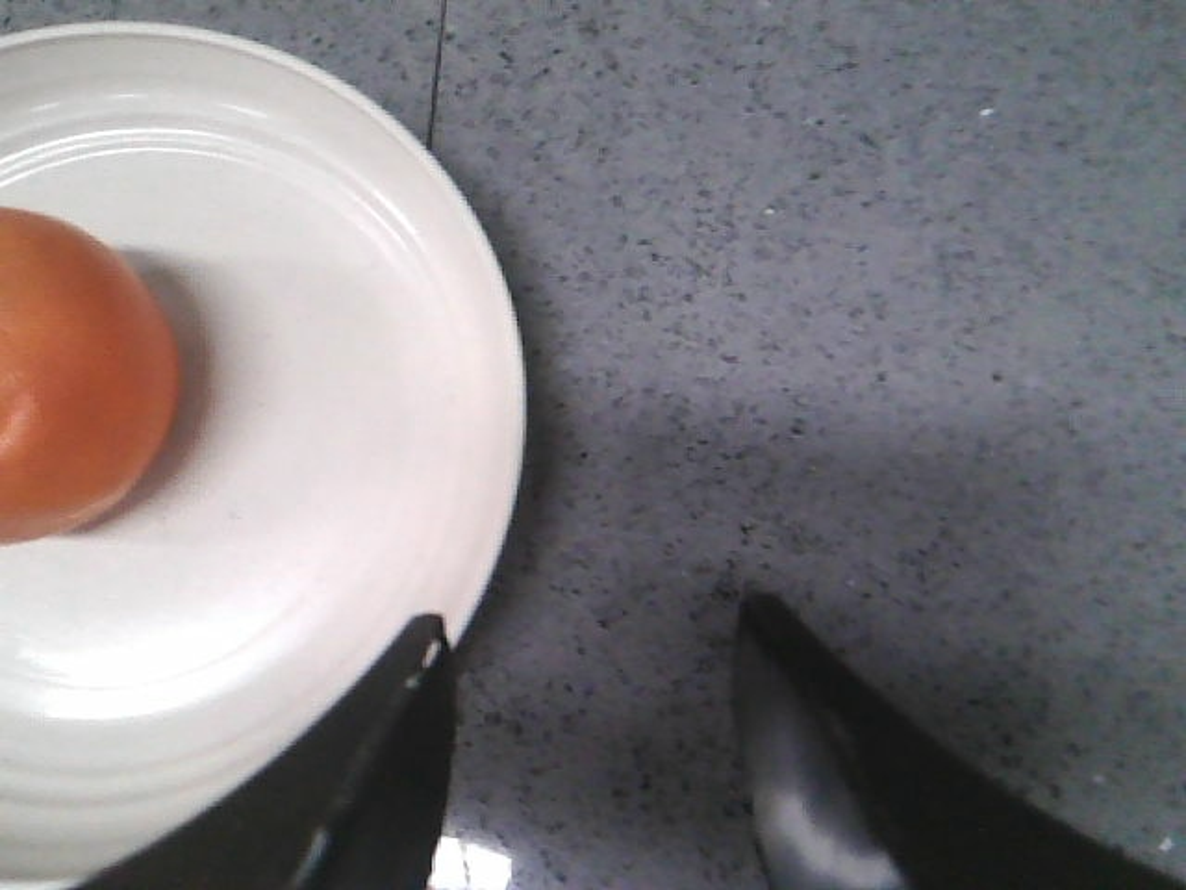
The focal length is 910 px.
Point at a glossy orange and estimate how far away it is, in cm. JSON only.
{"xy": [88, 351], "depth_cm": 18.7}
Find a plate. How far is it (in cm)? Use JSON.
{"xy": [323, 501], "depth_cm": 22.7}
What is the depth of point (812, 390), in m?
0.24
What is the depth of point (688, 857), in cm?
20.9
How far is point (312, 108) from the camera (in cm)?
23.7
